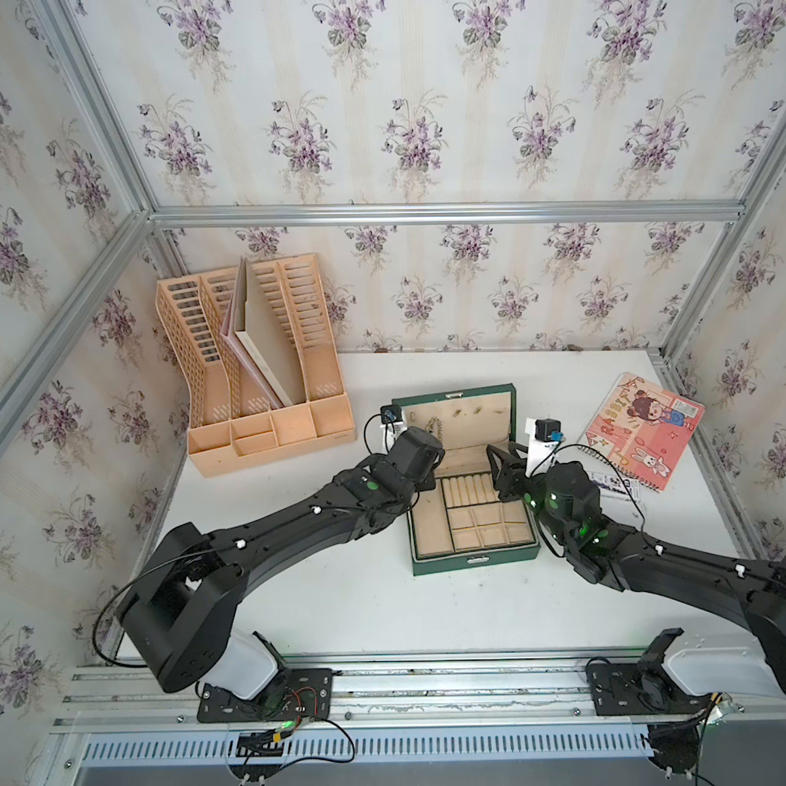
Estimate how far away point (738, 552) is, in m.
0.91
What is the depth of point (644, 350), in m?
1.27
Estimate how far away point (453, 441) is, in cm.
92.1
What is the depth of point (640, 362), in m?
1.23
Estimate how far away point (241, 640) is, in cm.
55.6
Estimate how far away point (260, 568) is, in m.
0.46
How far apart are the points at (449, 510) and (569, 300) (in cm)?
60.6
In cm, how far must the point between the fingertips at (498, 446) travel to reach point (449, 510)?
16.1
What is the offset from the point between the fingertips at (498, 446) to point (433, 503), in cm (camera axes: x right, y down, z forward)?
-11.3, 11.8, 8.0
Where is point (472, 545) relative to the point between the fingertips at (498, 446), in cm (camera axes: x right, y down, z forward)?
-4.4, 17.8, 1.7
